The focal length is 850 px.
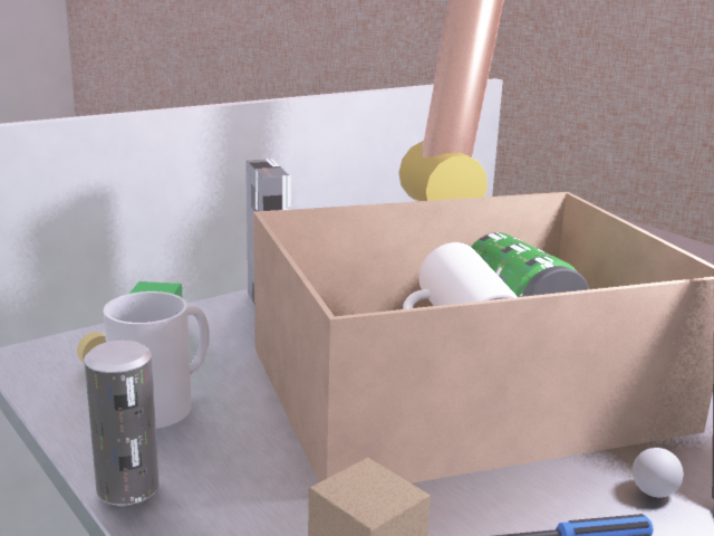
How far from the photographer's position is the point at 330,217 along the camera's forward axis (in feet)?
3.20

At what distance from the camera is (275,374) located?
0.91 m

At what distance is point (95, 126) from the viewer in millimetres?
1256

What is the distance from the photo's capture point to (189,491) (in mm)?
748

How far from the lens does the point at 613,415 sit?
0.82 meters

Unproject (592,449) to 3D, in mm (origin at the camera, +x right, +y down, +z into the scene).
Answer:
(228, 175, 826)

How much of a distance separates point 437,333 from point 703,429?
13.17 inches

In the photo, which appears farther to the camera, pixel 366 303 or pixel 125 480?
pixel 366 303

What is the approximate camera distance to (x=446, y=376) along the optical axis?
2.431 feet

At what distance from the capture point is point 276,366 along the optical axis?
0.90 meters

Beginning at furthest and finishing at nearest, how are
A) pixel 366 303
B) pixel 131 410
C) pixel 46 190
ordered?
1. pixel 46 190
2. pixel 366 303
3. pixel 131 410

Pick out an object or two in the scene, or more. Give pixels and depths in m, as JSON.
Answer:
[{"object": "mug", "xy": [161, 344], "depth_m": 0.814}, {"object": "ball", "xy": [657, 472], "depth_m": 0.740}, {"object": "can", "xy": [122, 421], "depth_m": 0.693}]

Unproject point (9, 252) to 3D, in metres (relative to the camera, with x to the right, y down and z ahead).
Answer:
(-0.501, -0.022, 1.235)

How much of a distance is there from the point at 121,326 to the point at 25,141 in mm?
521

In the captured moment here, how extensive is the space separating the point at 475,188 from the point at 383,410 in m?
0.43

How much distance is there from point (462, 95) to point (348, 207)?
20.9 cm

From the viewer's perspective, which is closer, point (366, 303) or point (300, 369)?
point (300, 369)

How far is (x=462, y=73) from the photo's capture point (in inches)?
40.81
